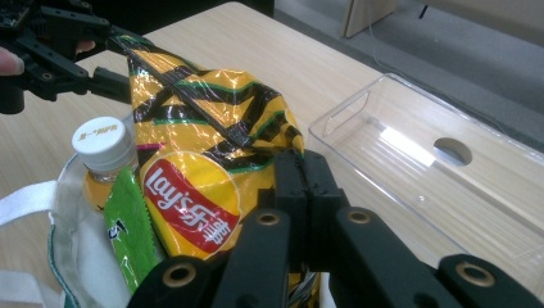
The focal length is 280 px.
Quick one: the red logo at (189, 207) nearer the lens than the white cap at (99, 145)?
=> yes
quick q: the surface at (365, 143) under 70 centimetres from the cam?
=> yes
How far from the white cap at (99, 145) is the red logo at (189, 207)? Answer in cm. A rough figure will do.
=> 7 centimetres
